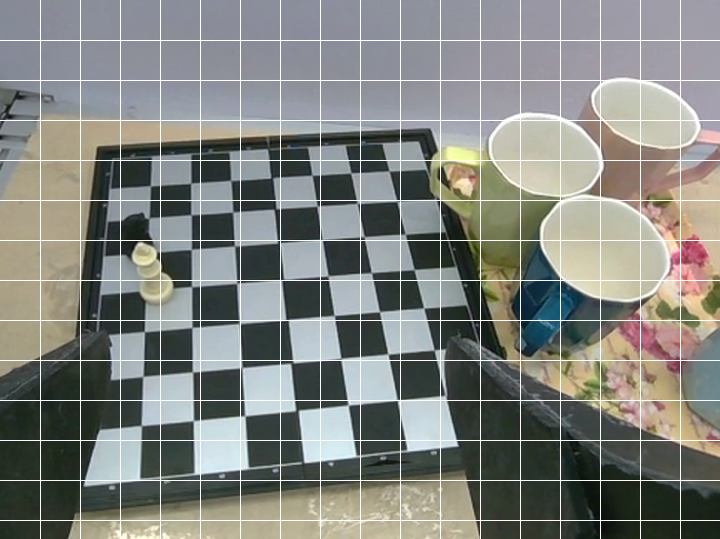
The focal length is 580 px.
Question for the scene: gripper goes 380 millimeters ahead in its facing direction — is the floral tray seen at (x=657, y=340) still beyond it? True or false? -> false
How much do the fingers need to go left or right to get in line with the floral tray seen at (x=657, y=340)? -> right by 291 millimeters
